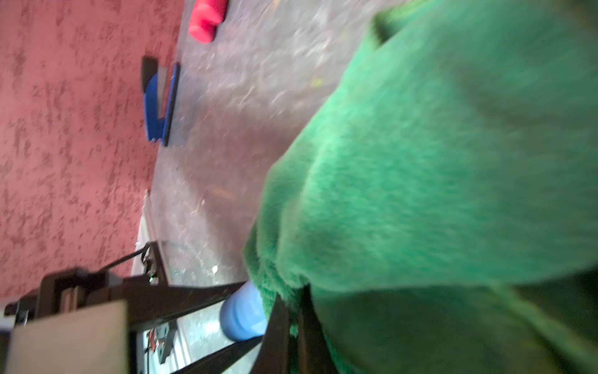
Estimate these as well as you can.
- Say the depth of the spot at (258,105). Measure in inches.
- 7.3 inches
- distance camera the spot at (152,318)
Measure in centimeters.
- 11.6 centimeters
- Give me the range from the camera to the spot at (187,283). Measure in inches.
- 10.9 inches
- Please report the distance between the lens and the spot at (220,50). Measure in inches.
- 10.5 inches
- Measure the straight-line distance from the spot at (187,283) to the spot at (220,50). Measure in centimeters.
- 28.4 centimeters
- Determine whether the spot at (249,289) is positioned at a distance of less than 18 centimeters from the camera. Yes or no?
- yes
